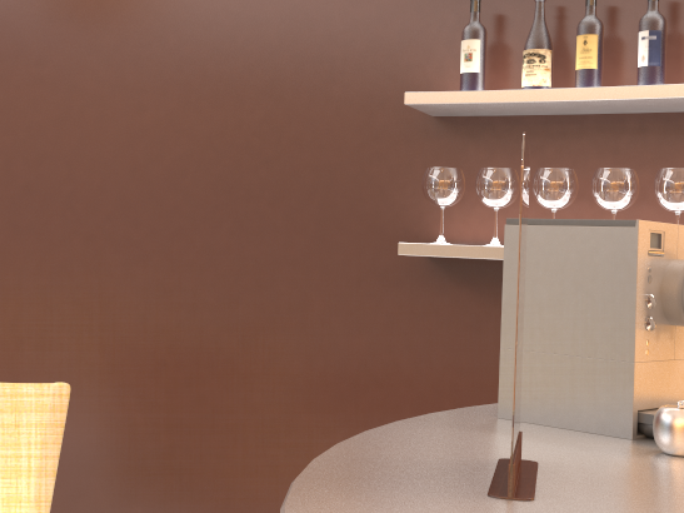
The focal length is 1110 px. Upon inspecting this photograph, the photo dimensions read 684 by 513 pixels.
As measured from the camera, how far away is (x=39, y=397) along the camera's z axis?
2806 millimetres

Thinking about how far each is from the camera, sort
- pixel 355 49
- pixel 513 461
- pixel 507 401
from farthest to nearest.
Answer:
pixel 355 49
pixel 507 401
pixel 513 461

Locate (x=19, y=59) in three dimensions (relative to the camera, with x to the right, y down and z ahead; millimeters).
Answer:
(-1098, -670, 3703)

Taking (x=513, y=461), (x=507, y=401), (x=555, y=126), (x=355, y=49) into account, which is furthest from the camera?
(x=355, y=49)

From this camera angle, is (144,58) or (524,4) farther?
(144,58)

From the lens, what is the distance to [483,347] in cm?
326

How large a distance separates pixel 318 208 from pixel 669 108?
3.58ft

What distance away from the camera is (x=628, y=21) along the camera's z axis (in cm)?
309

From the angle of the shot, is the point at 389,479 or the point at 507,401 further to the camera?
the point at 507,401

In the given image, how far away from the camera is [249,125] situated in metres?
3.52

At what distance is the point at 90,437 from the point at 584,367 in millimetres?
2234

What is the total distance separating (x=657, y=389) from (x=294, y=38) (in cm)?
201

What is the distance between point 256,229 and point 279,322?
0.99 feet

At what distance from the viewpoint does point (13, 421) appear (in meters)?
2.86

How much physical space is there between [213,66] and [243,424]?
1148mm

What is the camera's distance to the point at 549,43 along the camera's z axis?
3.06 meters

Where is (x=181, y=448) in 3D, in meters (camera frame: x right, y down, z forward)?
(-0.51, 0.61, 3.57)

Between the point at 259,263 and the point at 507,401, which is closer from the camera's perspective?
the point at 507,401

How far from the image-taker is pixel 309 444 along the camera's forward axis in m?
3.45

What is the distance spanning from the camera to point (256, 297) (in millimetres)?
3507

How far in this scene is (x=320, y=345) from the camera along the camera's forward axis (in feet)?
11.3

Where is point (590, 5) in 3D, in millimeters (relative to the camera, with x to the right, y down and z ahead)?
(676, -682, 3008)

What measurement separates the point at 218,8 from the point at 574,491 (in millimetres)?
2572
